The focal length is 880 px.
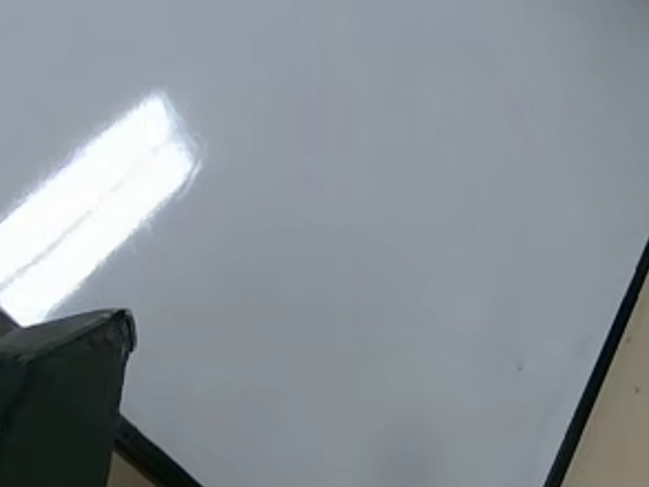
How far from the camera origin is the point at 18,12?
18.9cm

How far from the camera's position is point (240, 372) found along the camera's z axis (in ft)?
0.609

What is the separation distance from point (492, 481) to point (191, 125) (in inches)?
4.38

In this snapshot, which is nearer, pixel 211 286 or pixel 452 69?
pixel 211 286

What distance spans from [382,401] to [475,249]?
0.186 feet

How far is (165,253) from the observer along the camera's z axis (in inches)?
7.35

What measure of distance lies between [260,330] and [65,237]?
4.6cm

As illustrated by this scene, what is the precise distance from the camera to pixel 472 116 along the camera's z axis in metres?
0.258

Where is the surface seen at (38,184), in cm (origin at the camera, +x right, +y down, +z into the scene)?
(-5.7, -1.2, 17.8)

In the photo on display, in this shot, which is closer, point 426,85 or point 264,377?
point 264,377

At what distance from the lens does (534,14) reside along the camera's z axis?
0.295 m

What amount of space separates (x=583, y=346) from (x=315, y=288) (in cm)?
8.7

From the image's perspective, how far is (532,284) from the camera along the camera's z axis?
0.796 feet

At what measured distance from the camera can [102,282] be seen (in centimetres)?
17.7

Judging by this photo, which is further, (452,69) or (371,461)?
(452,69)

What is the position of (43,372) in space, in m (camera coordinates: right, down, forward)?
(-0.024, 0.011, 0.076)

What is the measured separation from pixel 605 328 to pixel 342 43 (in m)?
0.112

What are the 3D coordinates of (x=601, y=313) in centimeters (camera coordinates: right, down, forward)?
(8.1, 2.1, 25.3)

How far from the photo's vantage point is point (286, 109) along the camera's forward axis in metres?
0.221

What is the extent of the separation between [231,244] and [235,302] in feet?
0.045

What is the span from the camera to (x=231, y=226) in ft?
0.651
